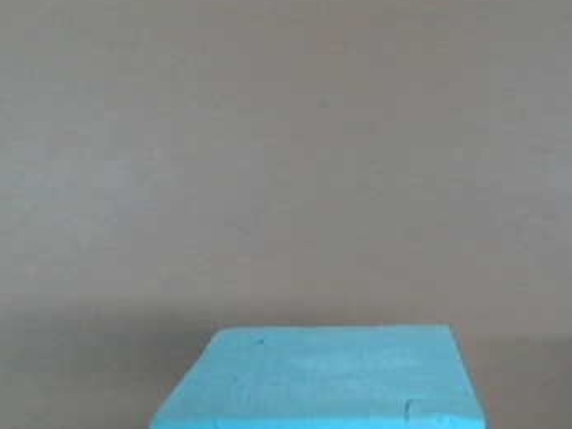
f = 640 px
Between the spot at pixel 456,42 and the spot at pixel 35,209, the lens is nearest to the spot at pixel 456,42.
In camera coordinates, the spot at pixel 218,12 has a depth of three hundred fourteen millimetres.
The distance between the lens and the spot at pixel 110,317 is three hundred nineteen millimetres.
